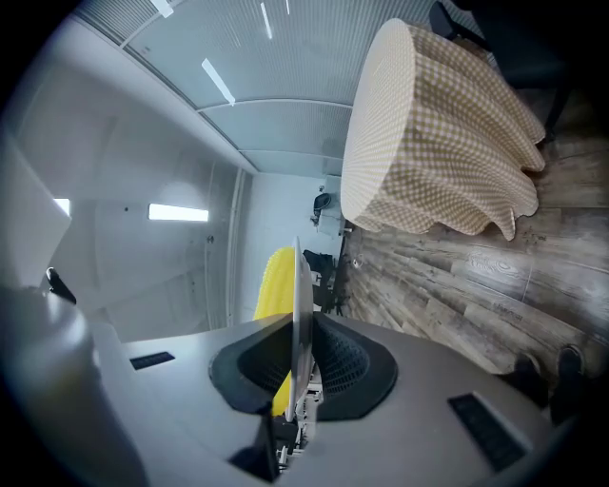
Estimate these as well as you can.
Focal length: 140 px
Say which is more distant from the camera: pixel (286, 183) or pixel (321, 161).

pixel (286, 183)

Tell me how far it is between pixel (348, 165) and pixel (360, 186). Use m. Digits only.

0.40

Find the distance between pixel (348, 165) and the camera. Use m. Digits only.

0.83

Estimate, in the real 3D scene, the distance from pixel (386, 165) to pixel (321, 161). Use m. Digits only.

2.31

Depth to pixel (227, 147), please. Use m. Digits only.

2.00

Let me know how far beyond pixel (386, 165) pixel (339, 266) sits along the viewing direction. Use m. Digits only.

2.98

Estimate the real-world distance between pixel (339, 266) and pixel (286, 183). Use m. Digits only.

2.35

